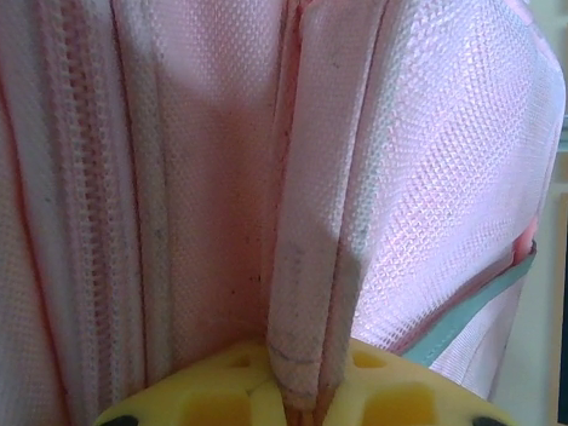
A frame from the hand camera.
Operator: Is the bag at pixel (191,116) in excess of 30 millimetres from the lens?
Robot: Yep
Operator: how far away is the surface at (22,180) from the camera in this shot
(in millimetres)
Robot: 71
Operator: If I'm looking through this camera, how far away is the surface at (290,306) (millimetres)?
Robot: 75
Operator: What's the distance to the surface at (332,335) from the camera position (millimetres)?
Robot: 74
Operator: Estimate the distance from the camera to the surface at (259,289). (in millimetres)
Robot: 92
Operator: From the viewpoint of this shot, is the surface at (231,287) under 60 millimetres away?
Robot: Nope
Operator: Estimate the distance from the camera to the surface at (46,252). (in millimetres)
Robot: 74
